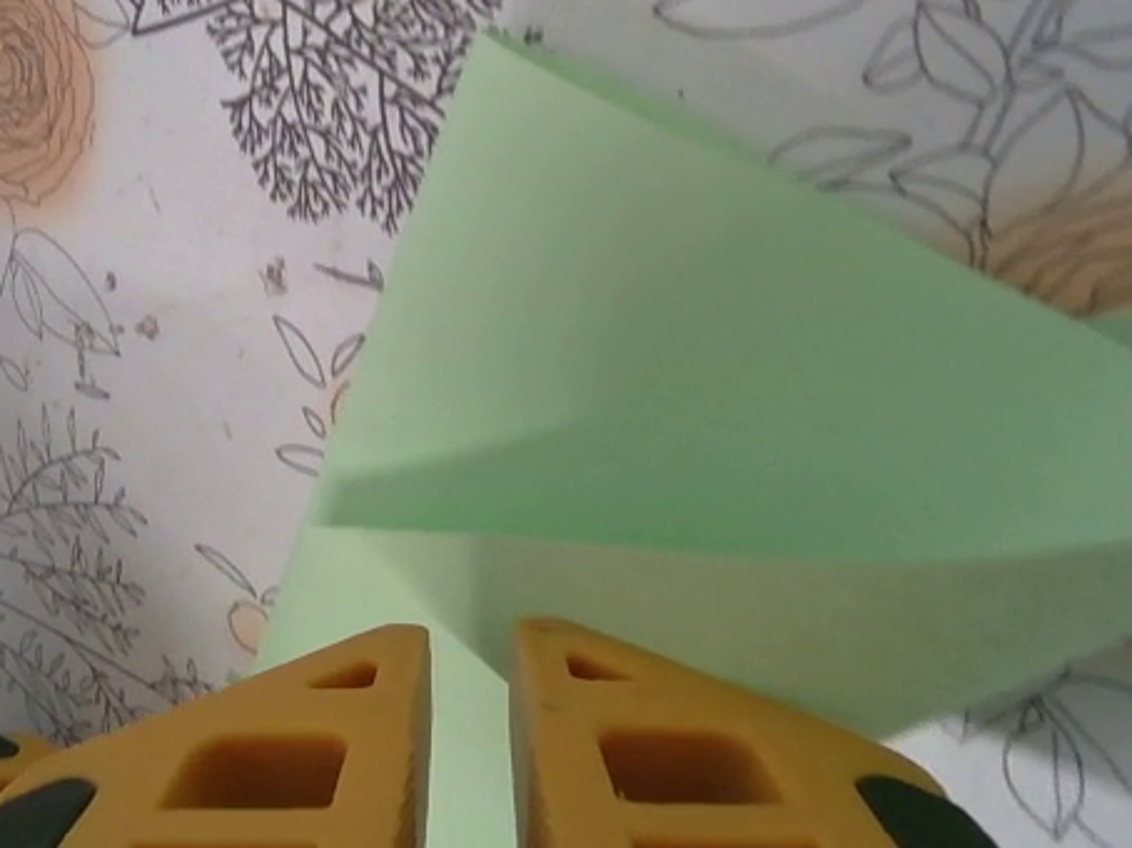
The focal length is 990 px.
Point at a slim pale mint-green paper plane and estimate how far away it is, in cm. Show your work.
Position in the image: (676, 407)
Endpoints: (337, 430), (1048, 671)
Size in the image = √((1048 − 337)² + (671 − 430)²) = 751 px
Physical size ≈ 7.8 cm
Depth = focal length × physical size ÷ size in the image = 990 × 7.8 ÷ 751 = 10.3 cm
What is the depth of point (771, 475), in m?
0.095
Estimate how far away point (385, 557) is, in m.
0.122
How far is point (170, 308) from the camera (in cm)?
13.5
